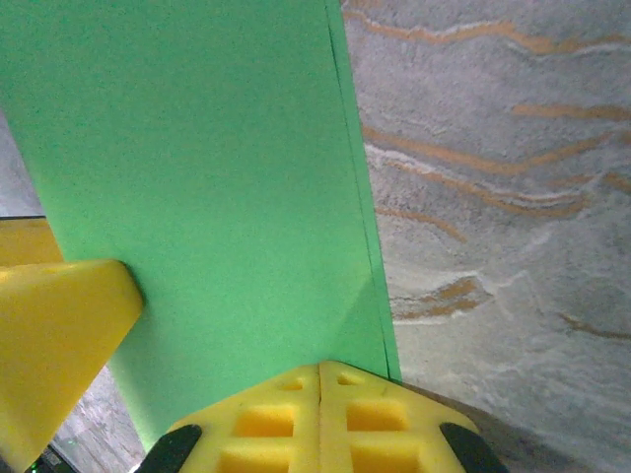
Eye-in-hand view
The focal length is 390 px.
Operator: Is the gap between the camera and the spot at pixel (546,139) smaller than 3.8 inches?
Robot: yes
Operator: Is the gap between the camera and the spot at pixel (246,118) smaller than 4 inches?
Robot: yes
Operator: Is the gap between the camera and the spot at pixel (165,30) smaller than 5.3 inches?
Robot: yes
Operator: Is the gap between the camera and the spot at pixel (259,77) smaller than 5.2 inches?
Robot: yes
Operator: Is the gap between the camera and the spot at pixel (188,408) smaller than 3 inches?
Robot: no
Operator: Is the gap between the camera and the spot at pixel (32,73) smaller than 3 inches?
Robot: no
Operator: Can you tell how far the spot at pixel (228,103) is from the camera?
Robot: about 3.2 inches
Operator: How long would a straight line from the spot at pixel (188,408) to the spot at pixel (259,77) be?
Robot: about 4.2 inches
